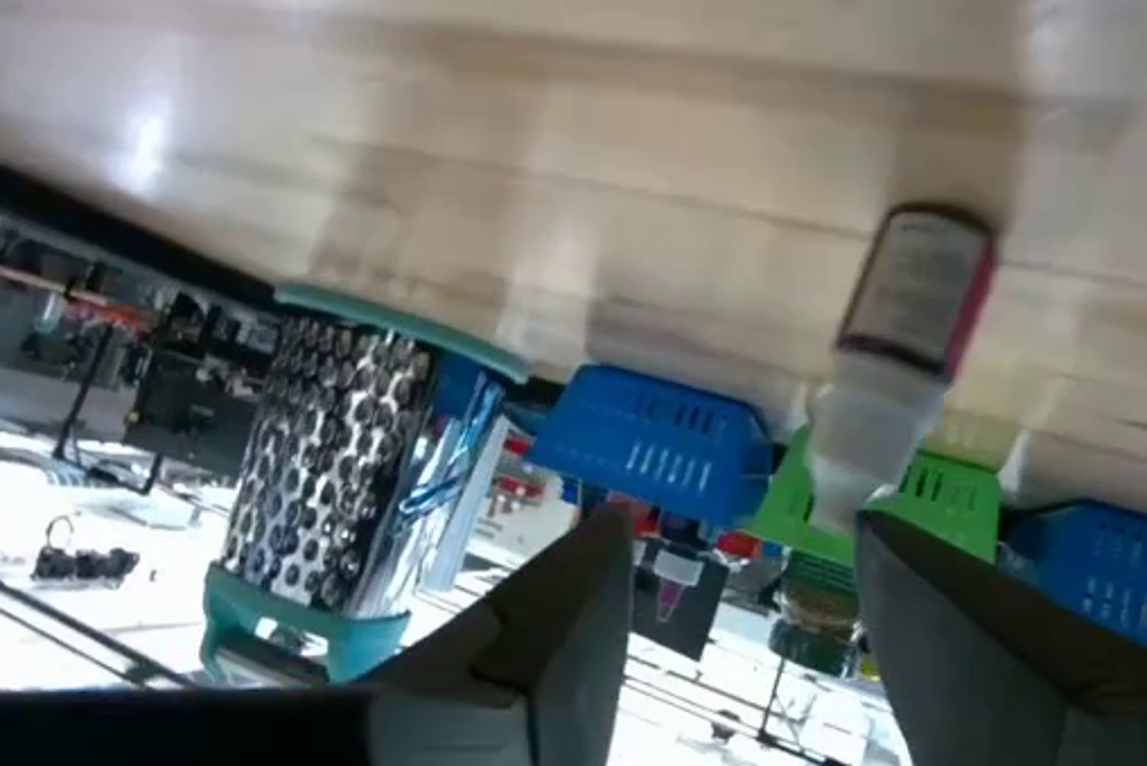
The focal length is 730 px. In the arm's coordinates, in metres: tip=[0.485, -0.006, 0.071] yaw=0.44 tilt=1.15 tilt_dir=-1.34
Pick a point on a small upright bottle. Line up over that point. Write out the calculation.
Small upright bottle: pixel (911, 312)
Spot straight below the gripper: (829, 342)
Offset right in the picture ≈ 0.008 m
Offset up in the picture ≈ 0.006 m
Picture right, in the arm's axes = (cos(yaw), sin(yaw)) = (cos(0.44), sin(0.44)) = (0.905, 0.426)
Picture up, in the arm's axes = (-sin(yaw), cos(yaw)) = (-0.426, 0.905)
Move = offset right × picture right + offset up × picture up = 0.008 × (0.905, 0.426) + 0.006 × (-0.426, 0.905) = (0.005, 0.009) m
Goal = tip + move = (0.485, -0.006) + (0.005, 0.009) = (0.490, 0.003) m
Length of the move = √(0.005² + 0.009²) = 0.010 m
Lined up to begin with (within 0.02 m)? 0.010 < 0.02, so yes
